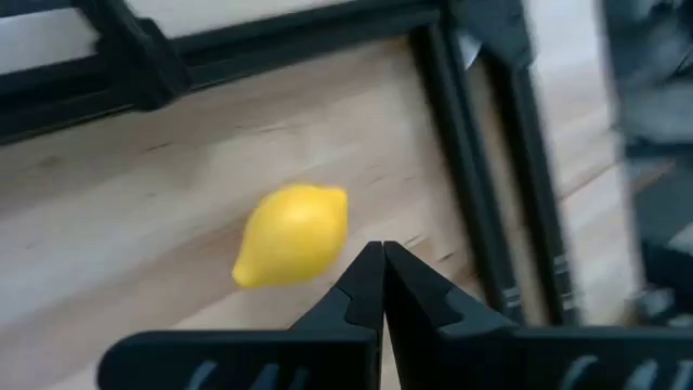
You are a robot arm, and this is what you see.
Q: What is the depth value of the yellow toy lemon at (x=290, y=232)? Use a full sentence.
A: From the viewpoint of this photo, the yellow toy lemon at (x=290, y=232) is 14.4 centimeters away.
Q: Depth of pixel (x=356, y=154) from the viewer? Use a full sentence.
A: The scene depth at pixel (x=356, y=154) is 21.0 centimeters.
Q: Depth to the black frame rail at (x=476, y=163), please. Use a full sentence.
A: Measured from the camera, the black frame rail at (x=476, y=163) is 22.7 centimeters away.
Q: What's the distance from my viewpoint to pixel (x=315, y=158)? Use a full sentence.
A: The camera's distance to pixel (x=315, y=158) comes out to 19.9 centimeters.
Q: distance camera pixel (x=99, y=73)
Use a full sentence.
A: The camera is separated from pixel (x=99, y=73) by 13.3 centimeters.
